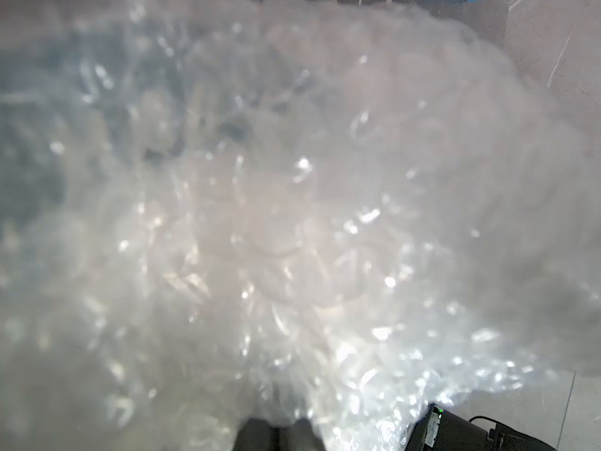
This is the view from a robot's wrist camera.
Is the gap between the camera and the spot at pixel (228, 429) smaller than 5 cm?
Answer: Nope.
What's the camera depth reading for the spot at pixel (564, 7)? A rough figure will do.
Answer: 56 cm.
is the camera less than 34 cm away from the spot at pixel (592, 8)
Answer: Nope.
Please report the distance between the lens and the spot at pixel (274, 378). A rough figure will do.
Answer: 9 cm.
